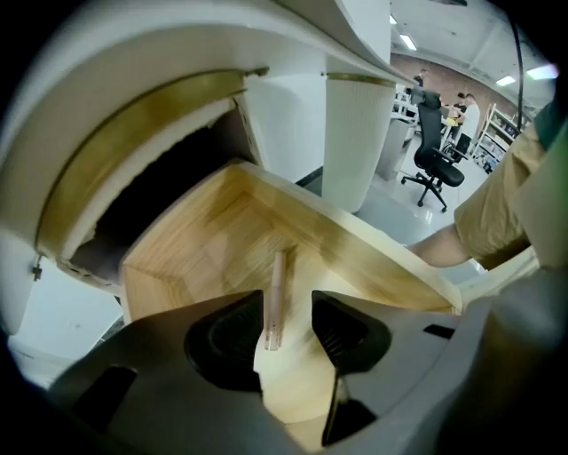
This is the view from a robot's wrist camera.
The z-distance from the camera to the spot at pixel (277,305) is 14.8 cm.
The distance between the camera and the single open wooden drawer @ (196,241) comes out to 17.9 cm.
In camera coordinates, the spot at pixel (277,317) has a depth of 14.1 cm.
Out of the spot at pixel (284,223) and the spot at pixel (408,255), the one further from the camera is the spot at pixel (284,223).
The distance from the camera to the spot at pixel (372,244) is 8.3 cm.
The spot at pixel (402,254) sits 7.5 cm from the camera.
The spot at pixel (161,253) has a depth from the camera of 14.0 cm.
